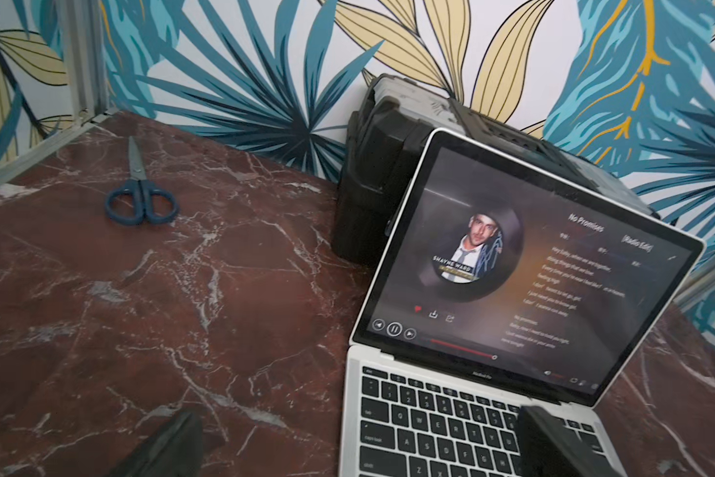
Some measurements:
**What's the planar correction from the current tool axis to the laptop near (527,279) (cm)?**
right: 16.3 / down: 9.2

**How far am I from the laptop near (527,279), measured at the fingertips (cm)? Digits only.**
27.6

